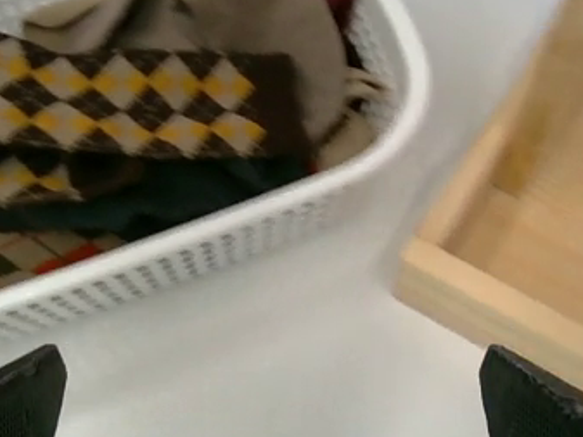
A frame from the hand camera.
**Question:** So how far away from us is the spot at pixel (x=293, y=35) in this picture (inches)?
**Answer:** 15.7

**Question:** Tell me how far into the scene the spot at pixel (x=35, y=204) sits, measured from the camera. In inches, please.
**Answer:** 13.5

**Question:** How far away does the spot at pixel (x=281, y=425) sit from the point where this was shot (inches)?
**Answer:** 13.9

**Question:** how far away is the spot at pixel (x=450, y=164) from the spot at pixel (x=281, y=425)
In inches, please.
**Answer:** 7.6

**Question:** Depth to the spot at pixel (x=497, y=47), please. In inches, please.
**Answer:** 18.7

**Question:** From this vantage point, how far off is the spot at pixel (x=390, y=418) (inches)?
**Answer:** 13.8

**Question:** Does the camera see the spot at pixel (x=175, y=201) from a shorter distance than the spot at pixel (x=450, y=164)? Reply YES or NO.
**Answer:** YES

